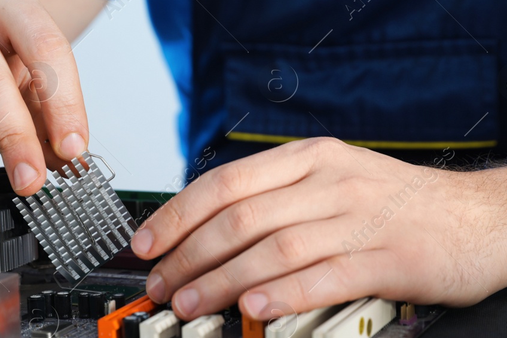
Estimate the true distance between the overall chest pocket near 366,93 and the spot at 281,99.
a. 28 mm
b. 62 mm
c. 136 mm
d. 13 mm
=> b
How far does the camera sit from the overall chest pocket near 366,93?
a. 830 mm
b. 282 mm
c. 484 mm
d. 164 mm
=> a
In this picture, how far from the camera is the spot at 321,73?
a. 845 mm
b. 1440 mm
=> a
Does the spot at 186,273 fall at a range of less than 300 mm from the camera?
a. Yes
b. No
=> b
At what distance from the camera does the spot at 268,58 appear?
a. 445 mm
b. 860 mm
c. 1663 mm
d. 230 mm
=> b
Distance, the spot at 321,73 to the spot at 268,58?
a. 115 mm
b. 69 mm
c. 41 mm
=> c
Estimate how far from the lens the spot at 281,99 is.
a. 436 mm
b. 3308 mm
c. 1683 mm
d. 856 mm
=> d
